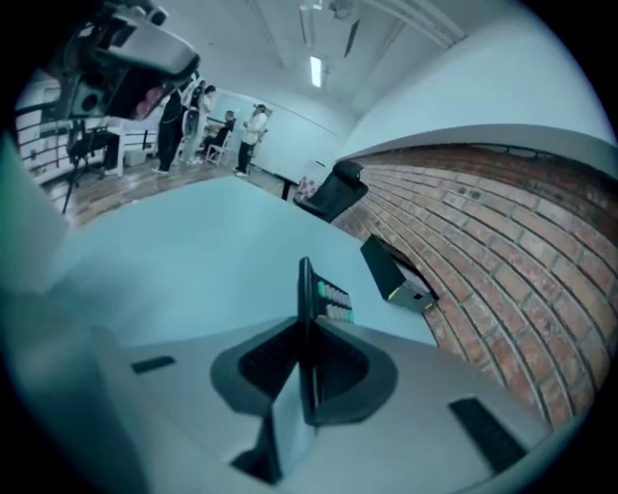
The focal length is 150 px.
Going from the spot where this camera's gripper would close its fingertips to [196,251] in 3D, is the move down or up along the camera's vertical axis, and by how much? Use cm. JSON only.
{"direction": "up", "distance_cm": 4.6}

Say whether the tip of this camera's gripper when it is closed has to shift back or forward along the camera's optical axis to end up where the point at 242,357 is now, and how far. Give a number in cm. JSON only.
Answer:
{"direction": "back", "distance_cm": 5.6}

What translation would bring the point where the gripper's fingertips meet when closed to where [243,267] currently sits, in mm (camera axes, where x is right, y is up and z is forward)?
(-98, 20, 108)

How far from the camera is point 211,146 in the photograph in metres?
2.610

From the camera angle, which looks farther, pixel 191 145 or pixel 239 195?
pixel 191 145

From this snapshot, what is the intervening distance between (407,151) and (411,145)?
13.1cm

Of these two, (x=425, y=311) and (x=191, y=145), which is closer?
(x=425, y=311)

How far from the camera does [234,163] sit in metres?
3.423

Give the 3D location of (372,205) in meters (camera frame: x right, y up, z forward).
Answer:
(0.472, 0.313, 1.027)

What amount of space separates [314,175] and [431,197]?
6.808 feet

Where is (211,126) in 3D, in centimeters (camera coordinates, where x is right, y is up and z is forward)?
(-240.4, 293.6, 248.1)

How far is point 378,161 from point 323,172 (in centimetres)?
109.9

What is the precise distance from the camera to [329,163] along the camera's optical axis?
3788 mm

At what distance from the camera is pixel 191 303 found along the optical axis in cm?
13.2

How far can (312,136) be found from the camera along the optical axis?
345.2cm

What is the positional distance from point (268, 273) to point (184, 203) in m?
0.250

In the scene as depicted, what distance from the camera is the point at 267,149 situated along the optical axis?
12.075 ft

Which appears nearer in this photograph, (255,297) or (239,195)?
(255,297)

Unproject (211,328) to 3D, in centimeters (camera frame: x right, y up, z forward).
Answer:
(-10.7, -8.9, 12.6)

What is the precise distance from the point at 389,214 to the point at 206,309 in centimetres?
91.7

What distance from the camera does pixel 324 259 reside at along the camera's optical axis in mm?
356

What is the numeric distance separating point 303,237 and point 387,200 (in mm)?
769

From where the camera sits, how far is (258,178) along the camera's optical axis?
11.008ft

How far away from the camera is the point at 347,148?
272.3 centimetres

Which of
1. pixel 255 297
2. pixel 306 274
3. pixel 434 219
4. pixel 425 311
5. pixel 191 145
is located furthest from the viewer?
pixel 191 145

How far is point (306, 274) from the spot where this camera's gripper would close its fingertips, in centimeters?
3.2

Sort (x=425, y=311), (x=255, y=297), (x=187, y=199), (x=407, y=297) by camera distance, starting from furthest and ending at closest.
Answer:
(x=425, y=311)
(x=407, y=297)
(x=187, y=199)
(x=255, y=297)
